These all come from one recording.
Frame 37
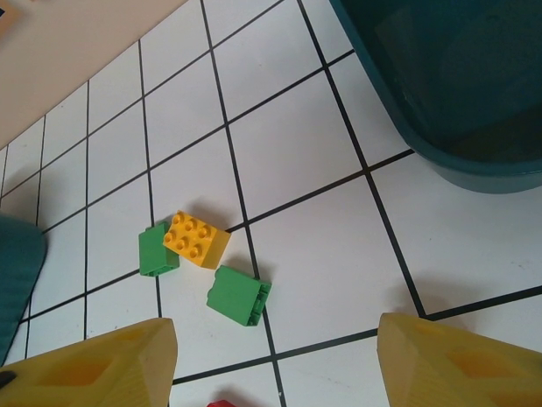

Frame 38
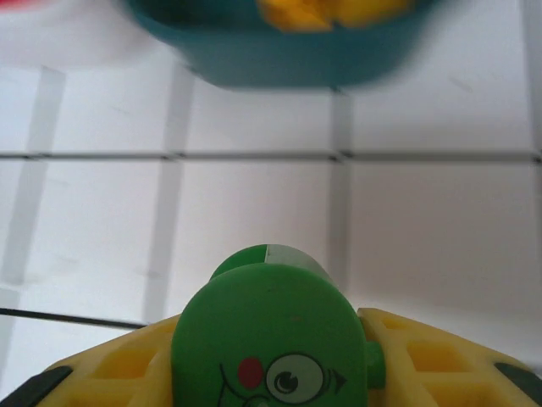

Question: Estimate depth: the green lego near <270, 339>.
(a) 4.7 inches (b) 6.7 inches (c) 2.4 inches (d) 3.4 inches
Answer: c

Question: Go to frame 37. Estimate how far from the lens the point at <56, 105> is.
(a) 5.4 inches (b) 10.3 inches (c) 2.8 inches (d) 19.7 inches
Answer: d

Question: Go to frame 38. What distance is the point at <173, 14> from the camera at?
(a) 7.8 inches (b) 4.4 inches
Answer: a

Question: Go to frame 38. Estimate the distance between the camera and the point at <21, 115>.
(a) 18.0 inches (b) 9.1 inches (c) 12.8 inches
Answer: b

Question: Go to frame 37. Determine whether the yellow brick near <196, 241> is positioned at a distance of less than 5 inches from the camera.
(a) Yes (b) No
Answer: b

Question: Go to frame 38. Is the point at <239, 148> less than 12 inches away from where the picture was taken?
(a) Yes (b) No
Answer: a

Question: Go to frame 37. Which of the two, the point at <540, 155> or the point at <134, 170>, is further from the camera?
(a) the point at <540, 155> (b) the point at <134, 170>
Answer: b

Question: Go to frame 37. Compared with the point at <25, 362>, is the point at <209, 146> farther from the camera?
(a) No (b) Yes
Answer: b

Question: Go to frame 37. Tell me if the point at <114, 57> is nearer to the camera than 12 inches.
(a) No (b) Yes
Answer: a

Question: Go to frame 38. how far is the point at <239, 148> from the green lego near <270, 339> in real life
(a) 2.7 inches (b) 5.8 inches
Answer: b

